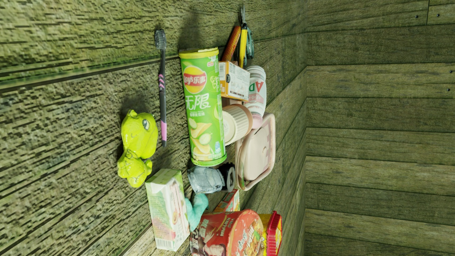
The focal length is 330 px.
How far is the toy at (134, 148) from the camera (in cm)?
45.3
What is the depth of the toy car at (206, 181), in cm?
66.1
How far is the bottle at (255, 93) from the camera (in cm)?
88.4
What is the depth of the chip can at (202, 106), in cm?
60.9
